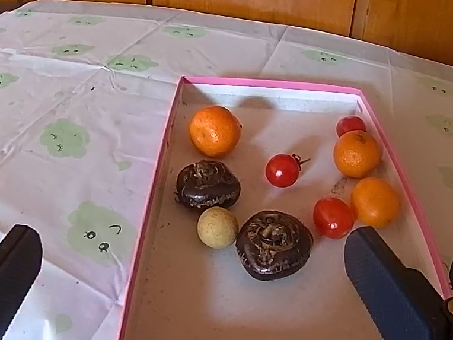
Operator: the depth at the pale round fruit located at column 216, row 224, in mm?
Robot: Somewhere near 220 mm.
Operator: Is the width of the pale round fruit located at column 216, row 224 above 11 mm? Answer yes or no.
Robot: yes
